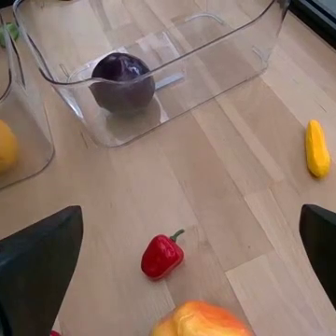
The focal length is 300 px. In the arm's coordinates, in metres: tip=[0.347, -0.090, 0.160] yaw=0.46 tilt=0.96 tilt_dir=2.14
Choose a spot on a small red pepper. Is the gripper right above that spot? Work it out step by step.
Small red pepper: at (162, 256)
Where the gripper would land: (204, 304)
Gap right in the picture: about -0.031 m
Gap up in the picture: about 0.033 m
Picture right, in the arm's axes = (cos(yaw), sin(yaw)) = (cos(0.46), sin(0.46)) = (0.896, 0.444)
Picture up, in the arm's axes = (-sin(yaw), cos(yaw)) = (-0.444, 0.896)
Move = gap right * picture right + gap up * picture up = -0.031 * (0.896, 0.444) + 0.033 * (-0.444, 0.896) = (-0.042, 0.016) m
Target = tip + move = (0.347, -0.090) + (-0.042, 0.016) = (0.305, -0.074) m
Length of the move = sqrt((-0.042)^2 + 0.016^2) = 0.045 m
Lined up (within 0.02 m)? 0.045 >= 0.02, so no
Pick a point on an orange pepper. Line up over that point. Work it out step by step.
Orange pepper: at (201, 320)
Where the gripper would land: (204, 304)
Gap right in the picture: about -0.002 m
Gap up in the picture: about -0.019 m
Picture right, in the arm's axes = (cos(yaw), sin(yaw)) = (cos(0.46), sin(0.46)) = (0.896, 0.444)
Picture up, in the arm's axes = (-sin(yaw), cos(yaw)) = (-0.444, 0.896)
Move = gap right * picture right + gap up * picture up = -0.002 * (0.896, 0.444) + (-0.019) * (-0.444, 0.896) = (0.007, -0.018) m
Target = tip + move = (0.347, -0.090) + (0.007, -0.018) = (0.354, -0.108) m
Length of the move = sqrt(0.007^2 + (-0.018)^2) = 0.019 m
Lined up before moving (within 0.02 m)? 0.019 < 0.02, so yes
